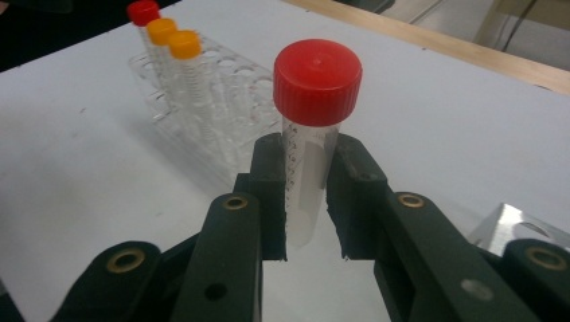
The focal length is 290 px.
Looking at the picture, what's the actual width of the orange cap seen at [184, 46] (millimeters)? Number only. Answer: 20
